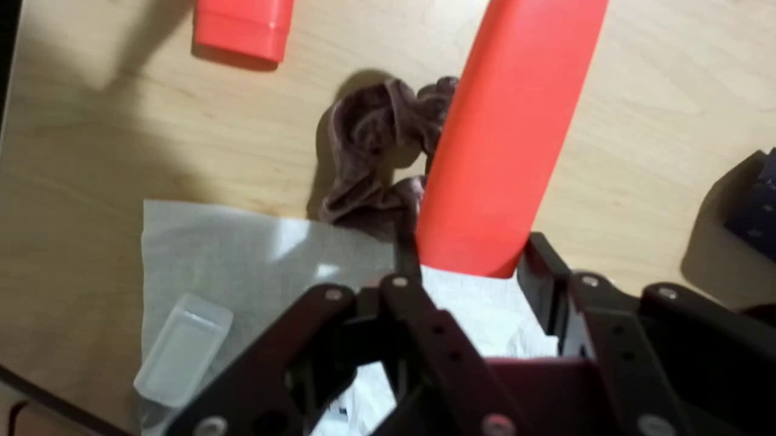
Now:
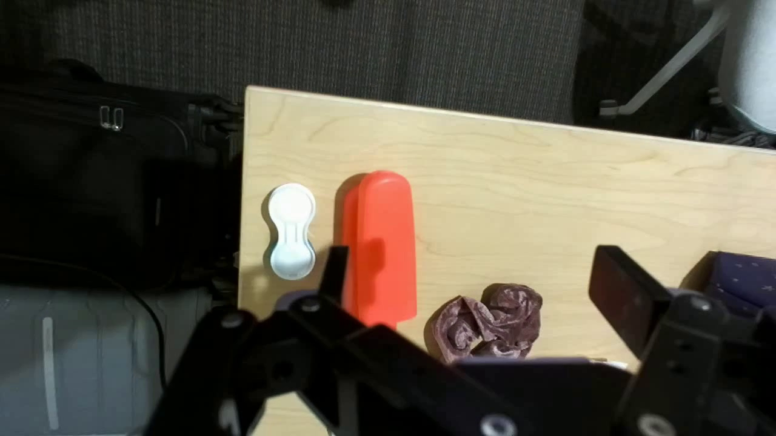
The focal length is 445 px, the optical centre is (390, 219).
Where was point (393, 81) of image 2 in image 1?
hidden
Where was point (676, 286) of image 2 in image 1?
[703, 191]
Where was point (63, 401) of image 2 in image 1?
out of view
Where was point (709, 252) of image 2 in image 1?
[757, 152]
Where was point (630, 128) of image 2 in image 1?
hidden
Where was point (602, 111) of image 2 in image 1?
hidden
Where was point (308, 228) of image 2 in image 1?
out of view
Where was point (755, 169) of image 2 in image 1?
out of view
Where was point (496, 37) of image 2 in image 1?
hidden
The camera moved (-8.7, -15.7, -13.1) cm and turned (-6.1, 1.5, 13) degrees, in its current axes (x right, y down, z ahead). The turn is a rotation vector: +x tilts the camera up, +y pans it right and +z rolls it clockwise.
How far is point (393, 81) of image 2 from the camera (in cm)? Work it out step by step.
Same point in image 1: hidden, so can't triangulate
Depth by eye: about 108.9 cm
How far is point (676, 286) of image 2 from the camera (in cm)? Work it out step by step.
Same point in image 1: (703, 191)
Lens distortion: small
Without the rotation = (703, 191) rotated by (6.1, -1.5, -13) degrees = (673, 75)
Parallax in y = 75 - 286 = -211 px
Pixels from centre = 75 - 219 = -144 px
Depth = (focal length * move down - pixels from centre * move ahead) / parallax = (445 * (-15.7) - (-144) * (-13.1)) / (-211) = (-6986.5 - 1886.4) / (-211) = -8872.9 / (-211) = 42.1 cm
